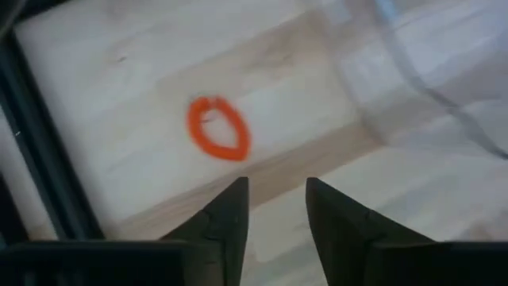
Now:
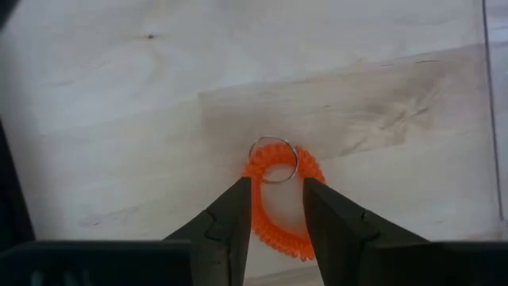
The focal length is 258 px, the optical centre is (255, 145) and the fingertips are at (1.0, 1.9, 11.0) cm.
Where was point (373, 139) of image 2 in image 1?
[260, 82]
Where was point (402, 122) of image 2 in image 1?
[275, 68]
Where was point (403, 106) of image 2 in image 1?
[273, 57]
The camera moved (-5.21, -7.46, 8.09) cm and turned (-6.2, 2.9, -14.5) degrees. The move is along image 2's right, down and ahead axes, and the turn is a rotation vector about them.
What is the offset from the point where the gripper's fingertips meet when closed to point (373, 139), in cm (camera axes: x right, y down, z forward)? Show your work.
Same point in image 1: (260, 82)
Lens distortion: small
With the camera's turn undone = (260, 82) rotated by (6.2, -2.9, 14.5) degrees = (267, 54)
Shift in x = 267 − 373 = -106 px
Pixels from centre = 267 − 255 = 12 px
Depth = (focal length × move right − pixels from centre × move ahead) ÷ shift = (258 × (-5.21) − 12 × 8.09) ÷ (-106) = (-1344.18 − 97.08) ÷ (-106) = -1441.26 ÷ (-106) = 13.6 cm
Right of the camera = (x − centre x) × depth ÷ focal length = (373 − 255) × 13.6 ÷ 258 = 6.2 cm
Down from the camera = (y − centre y) × depth ÷ focal length = (139 − 145) × 13.6 ÷ 258 = -0.3 cm
From the fingertips = (right, down, depth) − fingertips = (6.2, -0.3, 13.6) − (1.0, 1.9, 11.0) = (5.2, -2.2, 2.6) cm
Between the fingers? no
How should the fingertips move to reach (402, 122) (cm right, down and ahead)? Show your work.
Same point in image 1: (275, 68)
Lens distortion: small
With the camera's turn undone = (275, 68) rotated by (6.2, -2.9, 14.5) degrees = (285, 43)
Shift in x = 285 − 402 = -117 px
Pixels from centre = 285 − 255 = 30 px
Depth = (focal length × move right − pixels from centre × move ahead) ÷ shift = (258 × (-5.21) − 30 × 8.09) ÷ (-117) = (-1344.18 − 242.7) ÷ (-117) = -1586.88 ÷ (-117) = 13.6 cm
Right of the camera = (x − centre x) × depth ÷ focal length = (402 − 255) × 13.6 ÷ 258 = 7.7 cm
Down from the camera = (y − centre y) × depth ÷ focal length = (122 − 145) × 13.6 ÷ 258 = -1.2 cm
From the fingertips = (right, down, depth) − fingertips = (7.7, -1.2, 13.6) − (1.0, 1.9, 11.0) = (6.7, -3.1, 2.6) cm
Between the fingers? no
